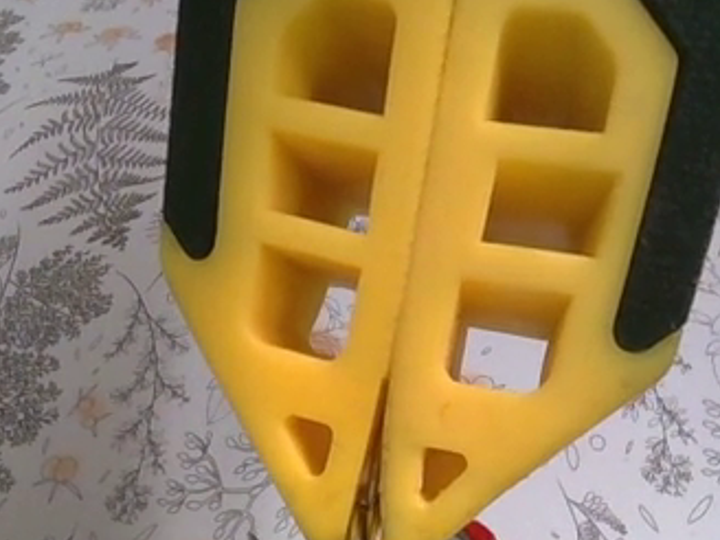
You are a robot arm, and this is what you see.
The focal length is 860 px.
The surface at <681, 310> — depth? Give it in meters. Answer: 0.077 m
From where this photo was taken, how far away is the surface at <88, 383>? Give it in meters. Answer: 0.366 m
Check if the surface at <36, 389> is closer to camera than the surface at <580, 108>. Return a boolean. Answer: false
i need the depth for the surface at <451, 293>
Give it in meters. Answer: 0.080 m
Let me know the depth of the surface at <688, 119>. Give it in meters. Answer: 0.074 m
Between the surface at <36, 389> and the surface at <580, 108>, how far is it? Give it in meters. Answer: 0.333 m
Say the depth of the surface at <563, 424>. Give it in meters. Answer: 0.082 m
